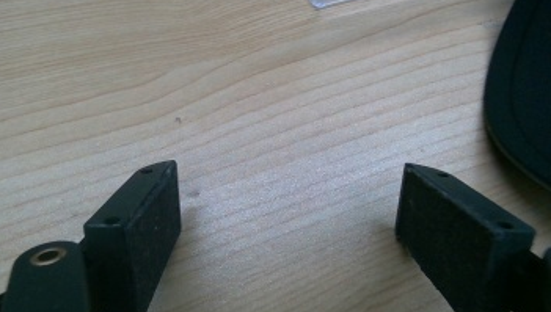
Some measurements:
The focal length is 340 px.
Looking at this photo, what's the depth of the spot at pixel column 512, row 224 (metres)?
It's 0.077 metres away.
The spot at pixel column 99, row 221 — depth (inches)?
3.1 inches or so.
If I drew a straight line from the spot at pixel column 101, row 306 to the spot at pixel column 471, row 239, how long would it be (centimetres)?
They're about 9.2 centimetres apart.
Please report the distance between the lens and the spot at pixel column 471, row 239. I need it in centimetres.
About 8.3 centimetres.
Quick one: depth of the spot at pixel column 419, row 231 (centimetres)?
The spot at pixel column 419, row 231 sits about 11.1 centimetres away.
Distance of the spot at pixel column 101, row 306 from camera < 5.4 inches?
Yes.
